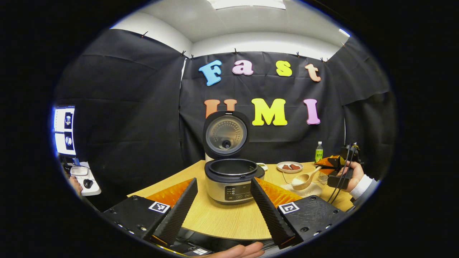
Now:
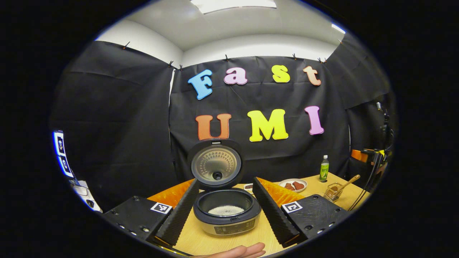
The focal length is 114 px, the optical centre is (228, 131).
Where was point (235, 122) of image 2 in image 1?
[240, 107]
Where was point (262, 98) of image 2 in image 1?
[265, 88]
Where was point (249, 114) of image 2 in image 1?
[253, 101]
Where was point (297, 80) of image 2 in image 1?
[299, 75]
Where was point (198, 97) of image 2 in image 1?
[208, 84]
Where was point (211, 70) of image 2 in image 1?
[221, 60]
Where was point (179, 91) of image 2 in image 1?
[190, 77]
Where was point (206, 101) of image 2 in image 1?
[214, 88]
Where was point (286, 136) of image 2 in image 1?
[285, 123]
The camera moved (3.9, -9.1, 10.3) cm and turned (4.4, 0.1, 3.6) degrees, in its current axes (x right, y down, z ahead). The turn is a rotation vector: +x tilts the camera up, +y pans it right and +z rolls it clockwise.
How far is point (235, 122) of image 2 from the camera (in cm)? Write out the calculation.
Same point in image 1: (240, 107)
Lens distortion: small
Without the rotation = (240, 107) rotated by (-4.4, -0.1, -3.6) degrees = (238, 115)
Parallax in y = 115 − 122 = -7 px, too small to triangulate
Depth by eye ≈ 99.6 cm
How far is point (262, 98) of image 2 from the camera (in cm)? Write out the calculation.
Same point in image 1: (265, 88)
Lens distortion: too large to triangulate
Depth by eye ≈ 96.3 cm
